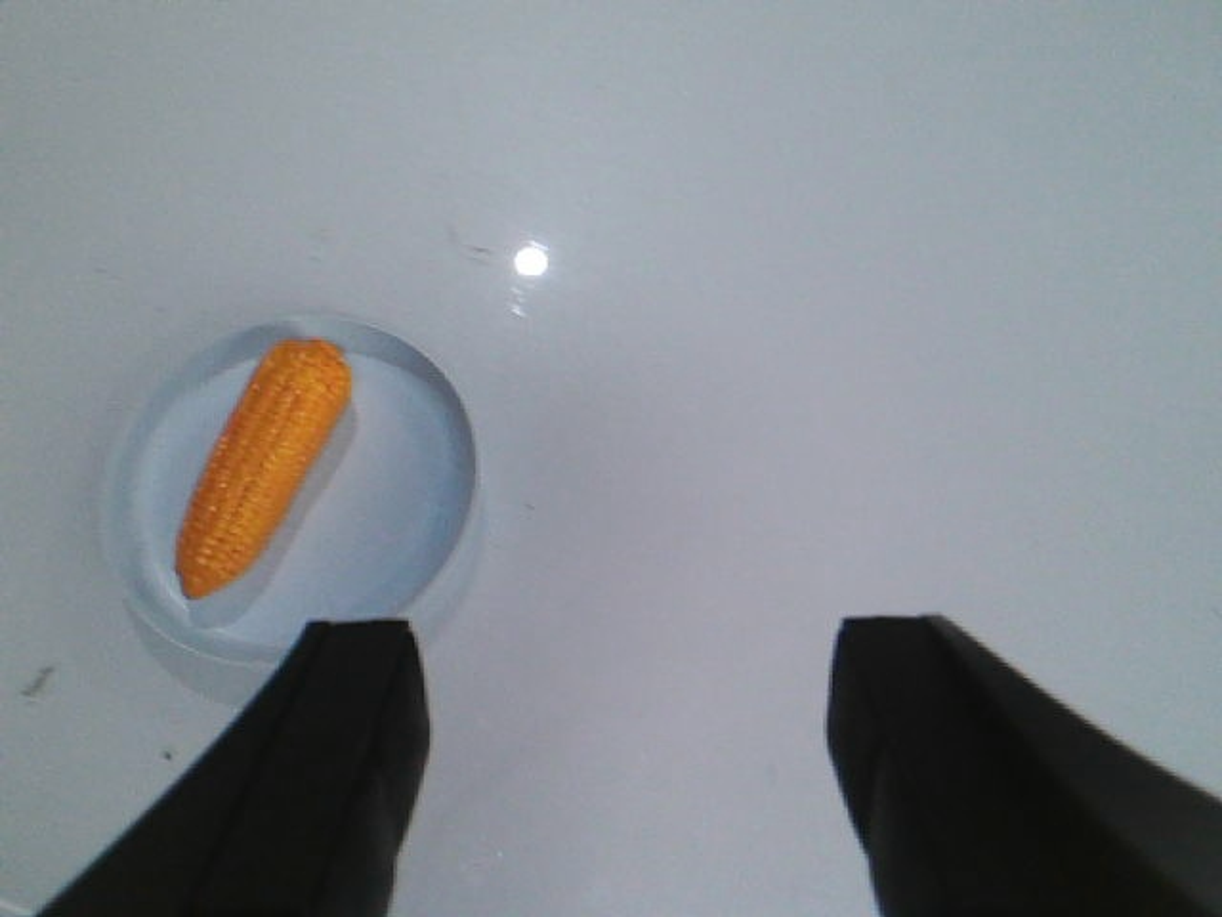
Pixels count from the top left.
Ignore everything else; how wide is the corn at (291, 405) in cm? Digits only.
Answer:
4.2
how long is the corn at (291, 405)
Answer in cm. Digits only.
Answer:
13.9
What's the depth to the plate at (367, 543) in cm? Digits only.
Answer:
48.2
